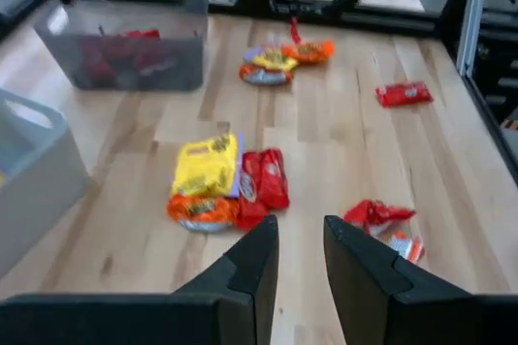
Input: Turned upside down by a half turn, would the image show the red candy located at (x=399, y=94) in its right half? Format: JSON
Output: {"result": "no"}
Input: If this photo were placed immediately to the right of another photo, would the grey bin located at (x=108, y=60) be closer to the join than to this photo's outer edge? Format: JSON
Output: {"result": "yes"}
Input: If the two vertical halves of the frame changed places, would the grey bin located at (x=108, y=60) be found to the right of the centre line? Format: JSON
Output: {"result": "yes"}
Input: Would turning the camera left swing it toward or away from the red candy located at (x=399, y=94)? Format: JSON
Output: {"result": "away from"}
